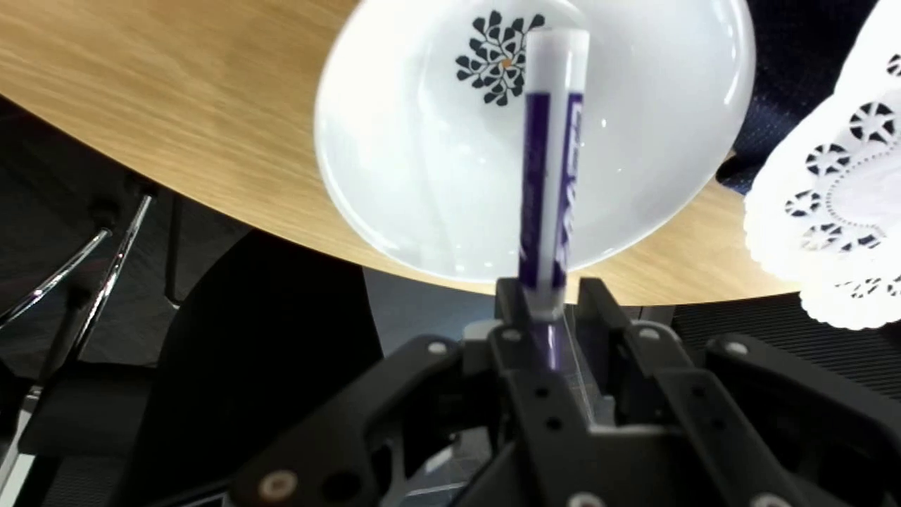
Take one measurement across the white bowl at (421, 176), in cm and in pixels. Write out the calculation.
Real size ≈ 14.4 cm
Edge pixels: (314, 142), (733, 142)
Apparent size = 733 - 314 = 419 px
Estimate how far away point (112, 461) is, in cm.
102.0
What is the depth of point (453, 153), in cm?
23.3
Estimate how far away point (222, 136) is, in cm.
23.4
